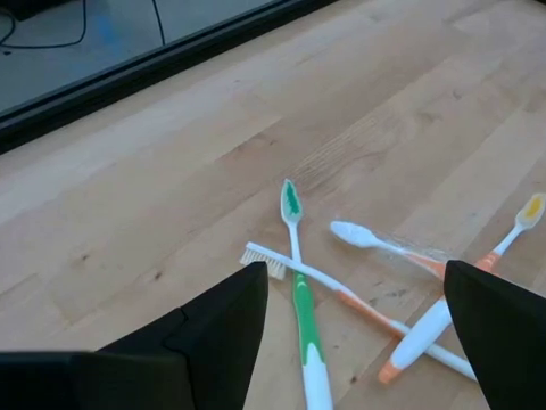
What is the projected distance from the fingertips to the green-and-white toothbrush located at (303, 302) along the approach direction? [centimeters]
10.0cm
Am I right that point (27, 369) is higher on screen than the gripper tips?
no
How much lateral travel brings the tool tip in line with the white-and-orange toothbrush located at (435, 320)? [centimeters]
right by 5.9cm
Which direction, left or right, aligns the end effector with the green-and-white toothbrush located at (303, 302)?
left
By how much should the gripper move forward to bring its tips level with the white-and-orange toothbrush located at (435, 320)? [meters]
0.090m
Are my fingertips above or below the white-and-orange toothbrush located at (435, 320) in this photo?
above
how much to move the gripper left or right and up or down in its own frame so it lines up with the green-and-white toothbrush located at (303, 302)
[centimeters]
left by 2.1cm and down by 7.8cm
